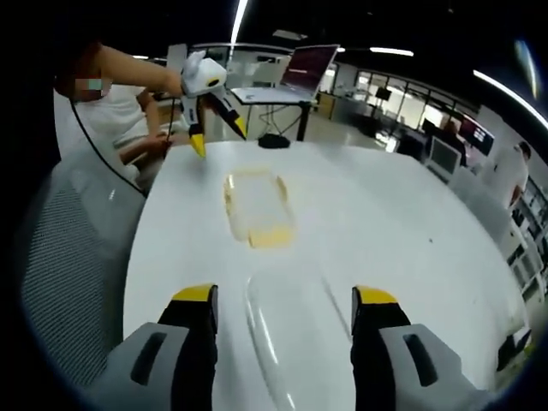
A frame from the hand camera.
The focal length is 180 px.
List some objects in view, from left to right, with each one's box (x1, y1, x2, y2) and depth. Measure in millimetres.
- clear plastic case: [224, 170, 295, 247], 307 mm
- laptop: [231, 45, 339, 104], 578 mm
- computer monitor: [281, 45, 339, 98], 554 mm
- computer monitor: [375, 87, 391, 101], 3304 mm

